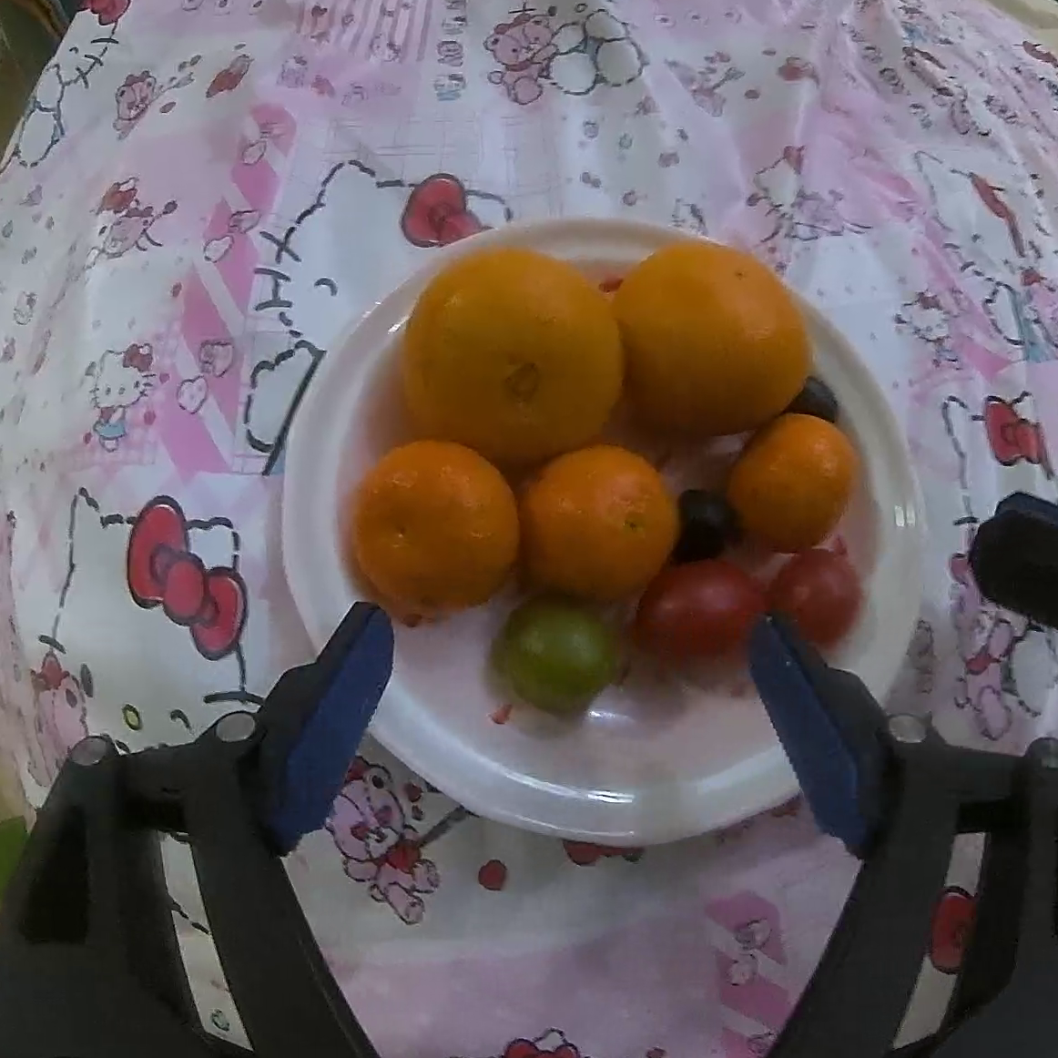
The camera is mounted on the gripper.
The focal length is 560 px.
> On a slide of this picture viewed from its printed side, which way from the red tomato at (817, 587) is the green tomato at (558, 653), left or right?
left
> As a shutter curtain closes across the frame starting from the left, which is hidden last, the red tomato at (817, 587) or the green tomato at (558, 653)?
the red tomato
